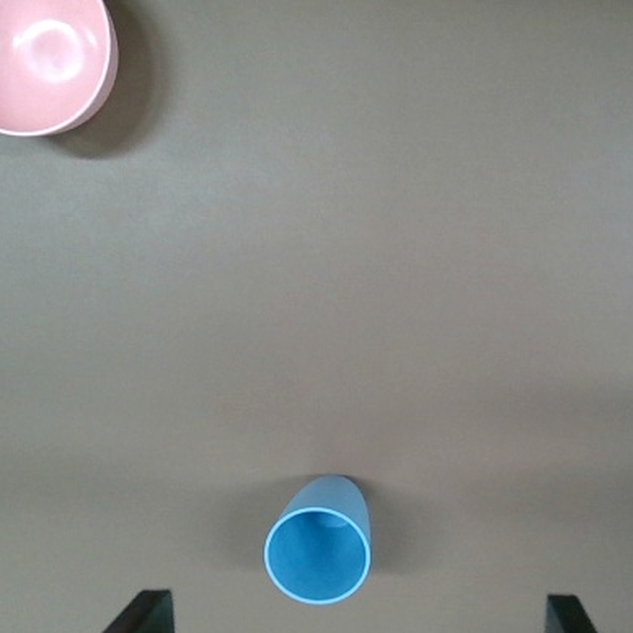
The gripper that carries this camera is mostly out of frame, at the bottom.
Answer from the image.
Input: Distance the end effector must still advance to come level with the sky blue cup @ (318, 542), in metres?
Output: 0.371 m
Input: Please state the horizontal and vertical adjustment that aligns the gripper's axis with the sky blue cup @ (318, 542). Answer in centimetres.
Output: left 6.2 cm and down 12.5 cm
